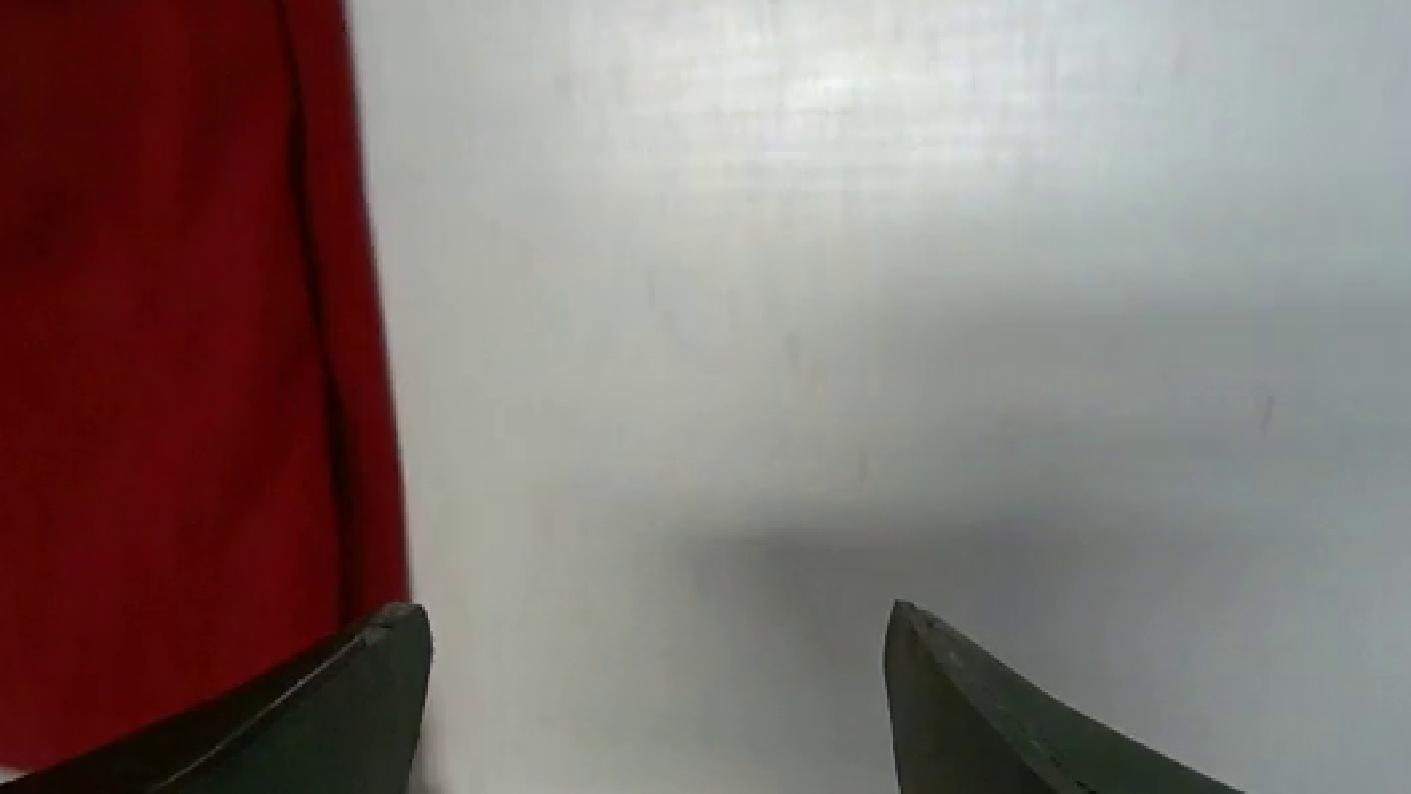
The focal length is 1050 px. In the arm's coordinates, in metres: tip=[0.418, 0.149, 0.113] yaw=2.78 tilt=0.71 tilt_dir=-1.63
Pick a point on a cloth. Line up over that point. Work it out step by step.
Cloth: at (124, 474)
Spot straight below the gripper: (773, 503)
Gap right in the picture: about -0.165 m
Gap up in the picture: about 0.001 m
Picture right, in the arm's axes = (cos(yaw), sin(yaw)) = (cos(2.78), sin(2.78)) = (-0.935, 0.354)
Picture up, in the arm's axes = (-sin(yaw), cos(yaw)) = (-0.354, -0.935)
Move = gap right * picture right + gap up * picture up = -0.165 * (-0.935, 0.354) + 0.001 * (-0.354, -0.935) = (0.154, -0.059) m
New position = tip + move = (0.418, 0.149) + (0.154, -0.059) = (0.572, 0.090) m
Length of the move = sqrt(0.154^2 + (-0.059)^2) = 0.165 m
Lined up before the move (within 0.02 m)? 0.165 >= 0.02, so no
